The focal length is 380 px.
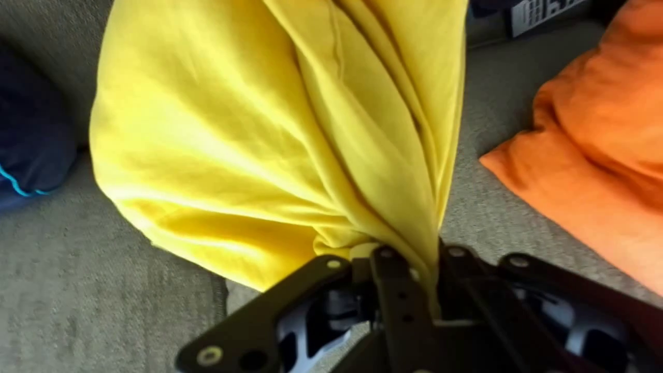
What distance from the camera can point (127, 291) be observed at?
0.39 meters

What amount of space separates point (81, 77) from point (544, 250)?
21.22 inches

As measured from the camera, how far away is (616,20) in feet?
1.06

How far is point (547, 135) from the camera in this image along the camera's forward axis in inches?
13.99

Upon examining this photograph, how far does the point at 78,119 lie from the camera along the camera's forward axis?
0.47 meters

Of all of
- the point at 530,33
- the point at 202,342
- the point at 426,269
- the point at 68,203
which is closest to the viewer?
the point at 202,342

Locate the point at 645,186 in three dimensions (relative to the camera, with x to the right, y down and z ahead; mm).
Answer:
(246, -2, 301)

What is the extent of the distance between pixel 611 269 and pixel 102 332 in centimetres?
50.6

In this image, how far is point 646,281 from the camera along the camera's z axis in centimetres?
34.3

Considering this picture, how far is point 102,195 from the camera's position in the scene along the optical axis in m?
0.43

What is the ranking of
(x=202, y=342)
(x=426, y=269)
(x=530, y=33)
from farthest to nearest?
(x=530, y=33), (x=426, y=269), (x=202, y=342)

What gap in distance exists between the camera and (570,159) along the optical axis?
338 millimetres

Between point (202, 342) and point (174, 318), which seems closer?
point (202, 342)

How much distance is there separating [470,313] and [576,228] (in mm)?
312

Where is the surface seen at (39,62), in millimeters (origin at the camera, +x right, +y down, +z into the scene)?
(-322, -139, 416)

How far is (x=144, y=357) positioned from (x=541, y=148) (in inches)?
17.03

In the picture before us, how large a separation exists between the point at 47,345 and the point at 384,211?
0.40m

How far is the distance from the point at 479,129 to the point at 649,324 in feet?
1.17

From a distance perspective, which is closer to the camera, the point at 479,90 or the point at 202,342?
the point at 202,342

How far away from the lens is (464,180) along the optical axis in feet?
1.32

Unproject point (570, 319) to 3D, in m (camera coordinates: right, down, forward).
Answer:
(0.065, 0.036, 0.106)

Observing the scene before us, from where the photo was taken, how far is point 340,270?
116 mm

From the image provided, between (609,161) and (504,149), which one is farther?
(504,149)
